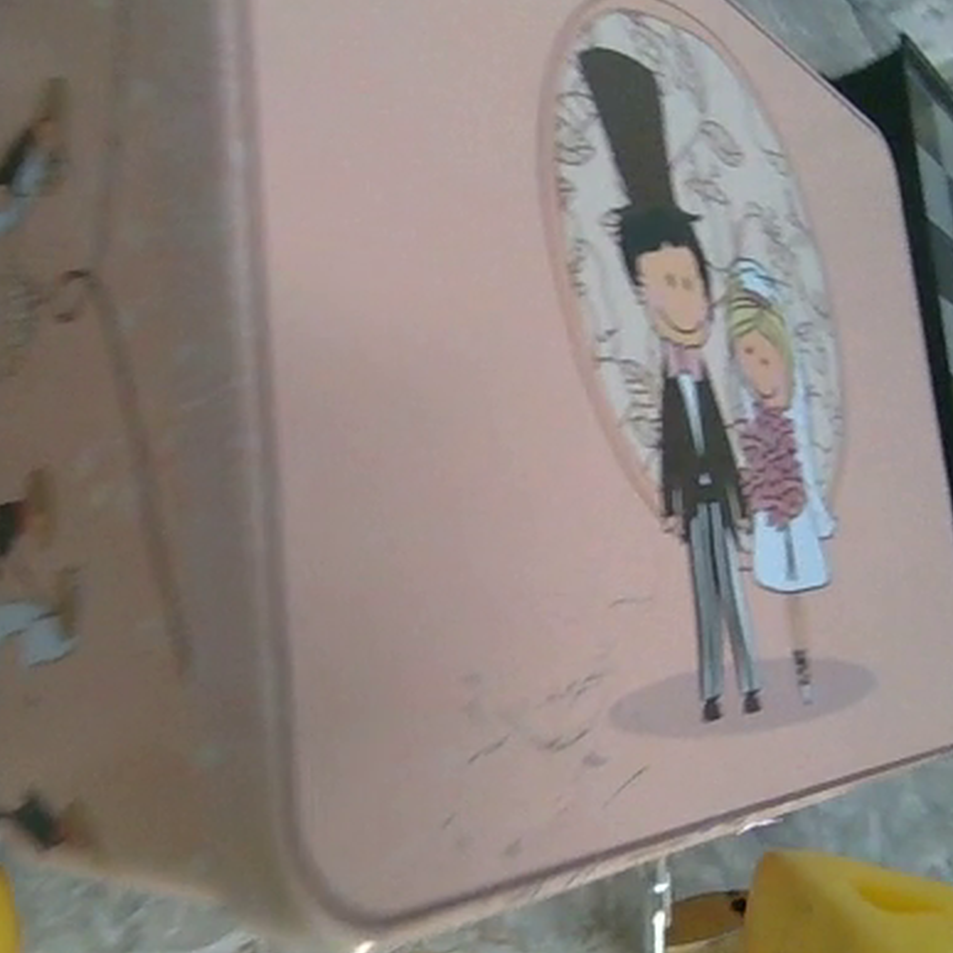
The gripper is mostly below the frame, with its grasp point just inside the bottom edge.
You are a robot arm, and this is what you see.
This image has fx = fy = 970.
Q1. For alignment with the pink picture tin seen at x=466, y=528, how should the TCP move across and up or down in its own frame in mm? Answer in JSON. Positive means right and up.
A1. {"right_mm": 12, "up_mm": 18}

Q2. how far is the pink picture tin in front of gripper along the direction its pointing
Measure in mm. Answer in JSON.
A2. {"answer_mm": 49}

